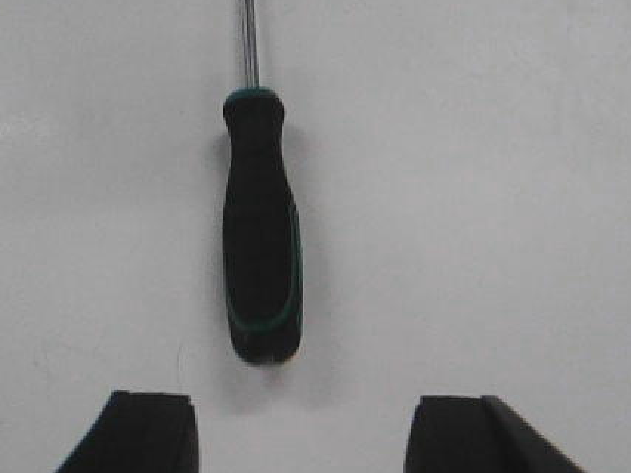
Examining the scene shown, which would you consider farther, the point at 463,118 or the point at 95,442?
the point at 463,118

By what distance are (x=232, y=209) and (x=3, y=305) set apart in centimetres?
10.0

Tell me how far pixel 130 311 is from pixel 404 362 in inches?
4.31

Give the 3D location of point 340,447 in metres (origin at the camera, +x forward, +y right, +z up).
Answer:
(0.272, 0.009, -0.078)

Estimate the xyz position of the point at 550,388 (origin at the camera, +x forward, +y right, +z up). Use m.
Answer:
(0.278, 0.089, -0.057)

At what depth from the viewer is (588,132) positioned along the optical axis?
0.312m

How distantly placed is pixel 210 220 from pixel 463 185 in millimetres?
106

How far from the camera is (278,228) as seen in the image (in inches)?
10.87

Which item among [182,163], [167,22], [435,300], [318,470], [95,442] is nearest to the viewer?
[95,442]

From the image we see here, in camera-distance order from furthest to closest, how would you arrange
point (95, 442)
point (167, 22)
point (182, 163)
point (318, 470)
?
point (167, 22)
point (182, 163)
point (318, 470)
point (95, 442)

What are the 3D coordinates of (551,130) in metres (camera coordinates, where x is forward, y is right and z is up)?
(0.313, 0.100, 0.045)

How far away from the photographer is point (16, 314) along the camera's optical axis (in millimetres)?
289

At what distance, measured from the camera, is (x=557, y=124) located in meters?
0.314

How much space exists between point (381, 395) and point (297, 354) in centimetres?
3.6

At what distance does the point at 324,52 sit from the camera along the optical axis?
12.88 inches

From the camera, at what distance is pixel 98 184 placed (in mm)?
308

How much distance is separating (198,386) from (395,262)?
0.092 metres

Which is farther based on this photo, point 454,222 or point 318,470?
point 454,222

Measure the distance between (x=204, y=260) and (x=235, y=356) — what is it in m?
0.042

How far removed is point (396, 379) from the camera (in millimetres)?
280

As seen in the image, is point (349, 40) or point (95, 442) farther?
point (349, 40)

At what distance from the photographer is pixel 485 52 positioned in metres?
0.326

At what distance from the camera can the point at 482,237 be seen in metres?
0.298
